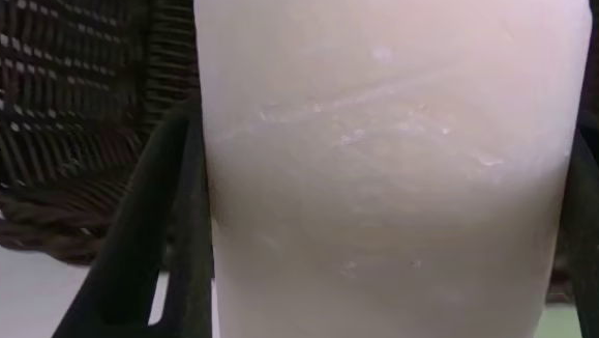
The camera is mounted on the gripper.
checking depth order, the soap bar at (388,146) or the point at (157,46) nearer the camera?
The nearer one is the soap bar at (388,146).

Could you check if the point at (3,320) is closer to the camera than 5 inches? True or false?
false

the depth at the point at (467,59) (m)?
Depth: 0.105 meters.

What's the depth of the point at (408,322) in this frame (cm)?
The depth is 12.6 centimeters.

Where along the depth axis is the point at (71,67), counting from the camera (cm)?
Roughly 27.8 centimeters from the viewpoint.

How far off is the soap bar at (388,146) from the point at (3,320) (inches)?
Estimated: 10.7 inches.

